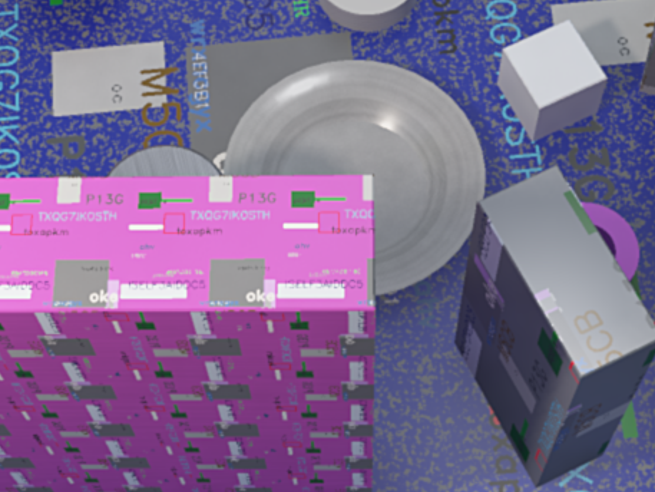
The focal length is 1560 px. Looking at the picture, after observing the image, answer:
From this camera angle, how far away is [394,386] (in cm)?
83.6

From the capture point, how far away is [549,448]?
0.747 meters

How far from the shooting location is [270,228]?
1.781 feet

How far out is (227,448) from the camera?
69.2 centimetres

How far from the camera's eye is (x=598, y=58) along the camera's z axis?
910 millimetres

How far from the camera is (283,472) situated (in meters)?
0.730

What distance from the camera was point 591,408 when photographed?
70.4 centimetres

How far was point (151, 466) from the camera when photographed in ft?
2.371

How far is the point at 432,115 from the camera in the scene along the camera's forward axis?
2.899 ft
